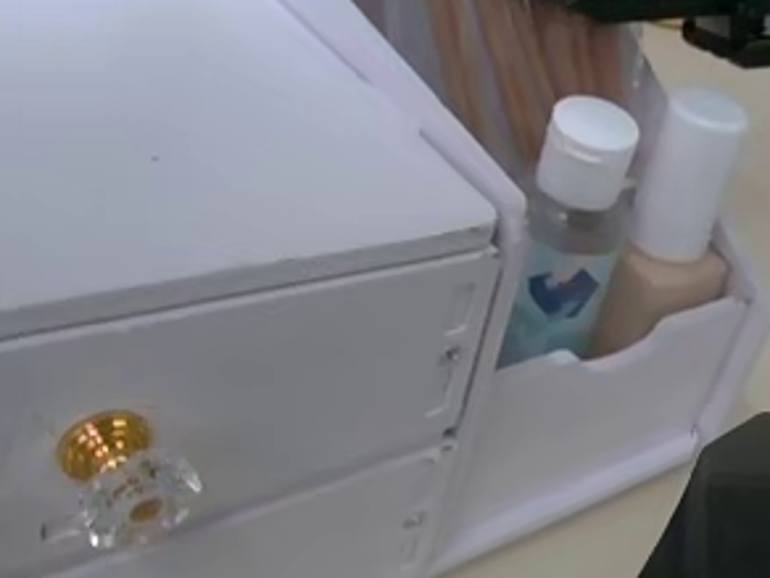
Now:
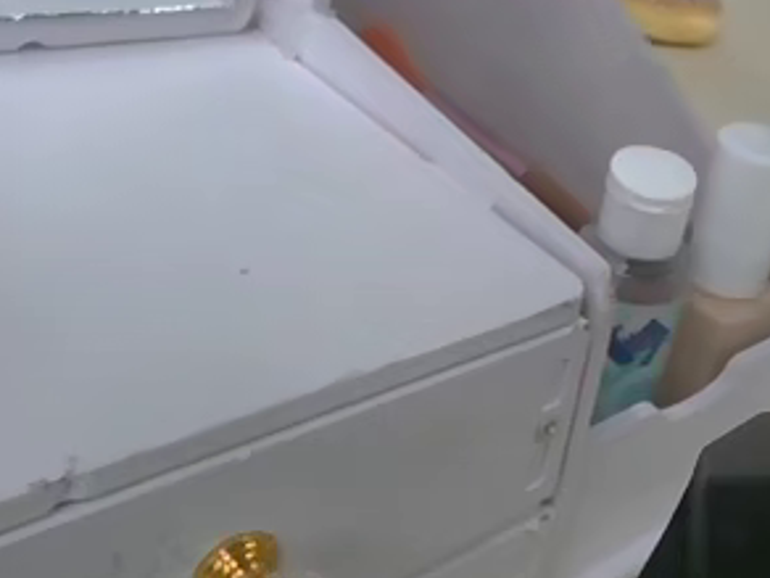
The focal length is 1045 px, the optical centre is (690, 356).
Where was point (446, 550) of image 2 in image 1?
[337, 465]
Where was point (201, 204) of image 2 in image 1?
[122, 92]
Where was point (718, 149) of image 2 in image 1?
[668, 110]
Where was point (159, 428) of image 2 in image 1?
[29, 290]
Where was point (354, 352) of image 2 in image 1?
[247, 246]
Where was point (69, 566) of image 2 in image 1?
out of view
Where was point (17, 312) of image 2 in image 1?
out of view
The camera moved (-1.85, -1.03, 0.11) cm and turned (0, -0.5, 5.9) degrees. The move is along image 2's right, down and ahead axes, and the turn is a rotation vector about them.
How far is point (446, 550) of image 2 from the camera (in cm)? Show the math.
In image 1: (337, 465)
Lens distortion: small
With the camera's turn undone = (337, 465) rotated by (0, 0.5, -5.9) degrees = (360, 500)
Parallax in x = 360 - 446 = -86 px
Pixels from centre = 360 - 690 = -330 px
Depth = (focal length * move right - pixels from centre * move ahead) / parallax = (1045 * (-1.85) - (-330) * 0.11) / (-86) = (-1933.25 - (-36.3)) / (-86) = -1896.95 / (-86) = 22.1 cm
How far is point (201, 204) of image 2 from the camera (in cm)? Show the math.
In image 1: (122, 92)
Lens distortion: small
With the camera's turn undone = (122, 92) rotated by (0, 0.5, -5.9) degrees = (110, 152)
Parallax in x = 110 - 201 = -91 px
Pixels from centre = 110 - 690 = -580 px
Depth = (focal length * move right - pixels from centre * move ahead) / parallax = (1045 * (-1.85) - (-580) * 0.11) / (-91) = (-1933.25 - (-63.8)) / (-91) = -1869.45 / (-91) = 20.5 cm
